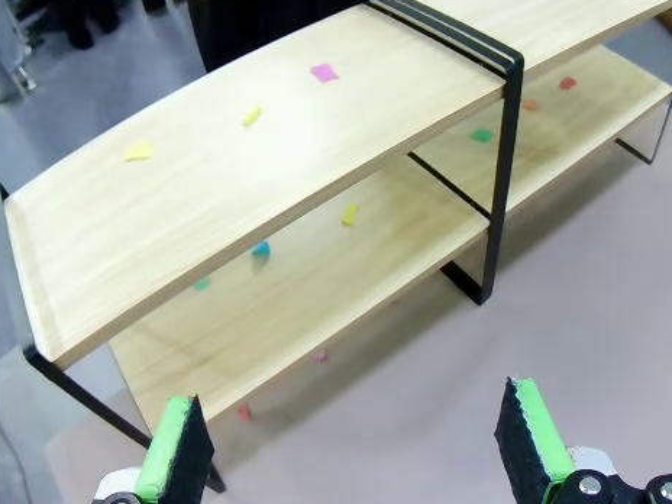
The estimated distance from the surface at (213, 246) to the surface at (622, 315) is 21.3 inches.
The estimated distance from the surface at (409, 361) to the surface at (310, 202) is 13.3 inches.
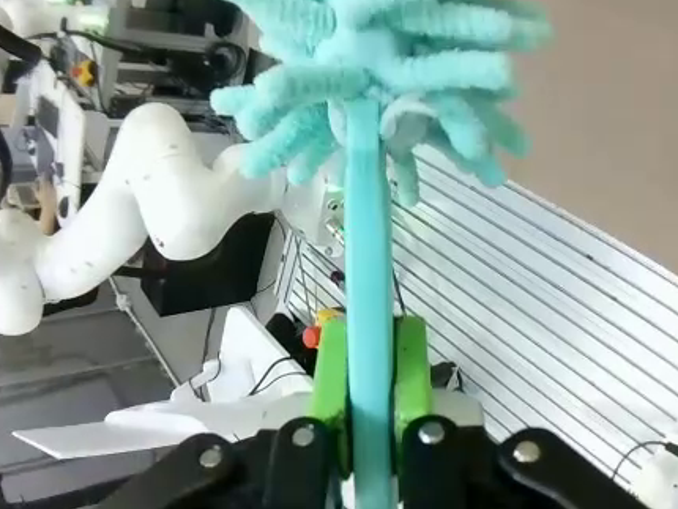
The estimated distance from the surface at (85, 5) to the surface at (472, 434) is 103.8 inches.
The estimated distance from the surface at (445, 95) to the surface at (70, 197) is 96.8 inches.
